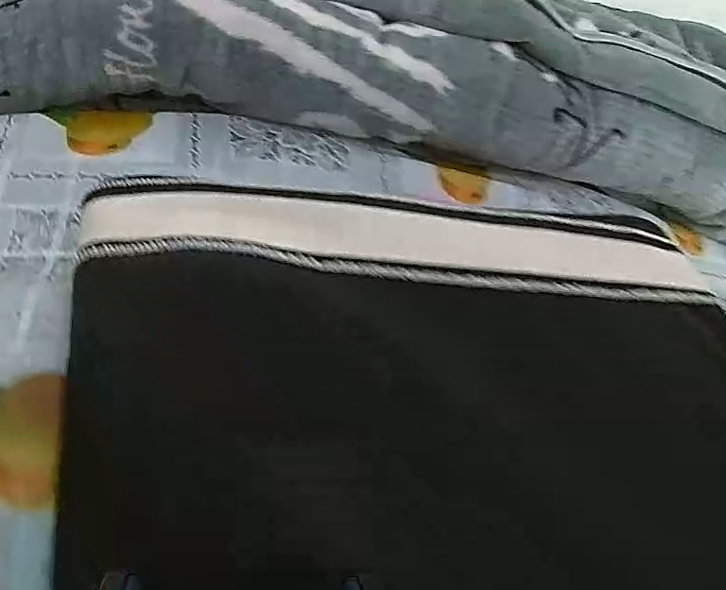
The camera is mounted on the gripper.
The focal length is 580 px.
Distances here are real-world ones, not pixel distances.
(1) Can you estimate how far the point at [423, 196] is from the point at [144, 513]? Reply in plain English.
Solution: Around 30.4 cm, point to point.
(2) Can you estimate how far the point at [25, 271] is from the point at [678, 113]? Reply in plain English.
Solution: Around 48.8 cm, point to point.
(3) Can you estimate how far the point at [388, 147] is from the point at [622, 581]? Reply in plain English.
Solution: Around 32.6 cm, point to point.
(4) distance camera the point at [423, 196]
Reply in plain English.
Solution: Roughly 39.4 cm.
